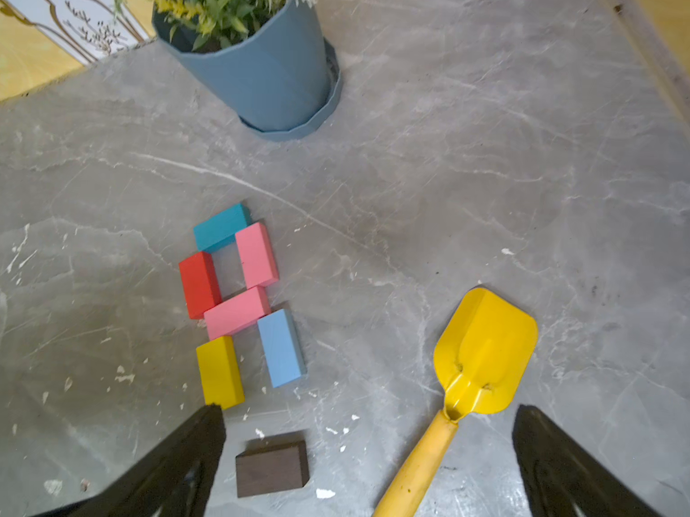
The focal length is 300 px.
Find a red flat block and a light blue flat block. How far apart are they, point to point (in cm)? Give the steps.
Red flat block: pixel (199, 284), depth: about 31.4 cm
Light blue flat block: pixel (281, 346), depth: about 28.2 cm
Difference in the image plane: about 10.6 cm
Depth difference = 31.4 - 28.2 = 3.2 cm
Total distance = sqrt(difference in the image plane^2 + depth difference^2) = sqrt(10.6^2 + 3.2^2) = 11.1 cm
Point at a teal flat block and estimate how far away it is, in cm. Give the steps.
Pixel: (221, 227)
Edges: (196, 244), (250, 215)
Apparent size = sqrt((250 - 196)^2 + (244 - 215)^2) = 61 px
Actual size: about 6.5 cm
Distance from the camera = focal length * actual size / apparent size = 300 * 6.5 / 61 = 32.0 cm
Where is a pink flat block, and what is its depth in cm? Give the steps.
Pixel: (257, 255)
Edges: (250, 226), (264, 287)
Apparent size = sqrt((264 - 250)^2 + (287 - 226)^2) = 63 px
Actual size: about 6.3 cm
Distance from the camera = focal length * actual size / apparent size = 300 * 6.3 / 63 = 30.0 cm
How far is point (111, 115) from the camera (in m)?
0.424
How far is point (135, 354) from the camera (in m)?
0.322
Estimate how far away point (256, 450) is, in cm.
27.4
